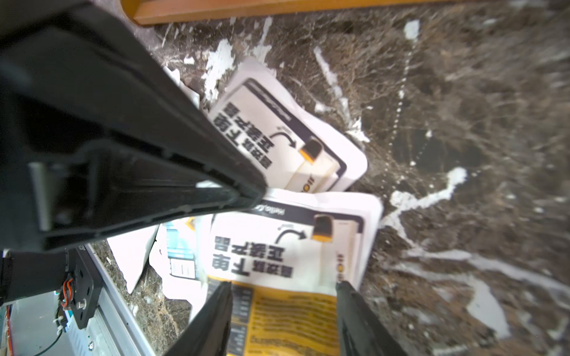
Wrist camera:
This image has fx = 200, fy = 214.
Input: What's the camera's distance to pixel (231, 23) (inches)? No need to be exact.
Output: 8
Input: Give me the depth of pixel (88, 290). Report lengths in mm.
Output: 265
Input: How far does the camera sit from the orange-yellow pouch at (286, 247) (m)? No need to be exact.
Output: 0.11
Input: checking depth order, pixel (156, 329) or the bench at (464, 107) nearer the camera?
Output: bench at (464, 107)
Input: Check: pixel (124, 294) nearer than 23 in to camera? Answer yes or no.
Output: yes
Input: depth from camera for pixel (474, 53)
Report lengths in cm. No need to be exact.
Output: 10
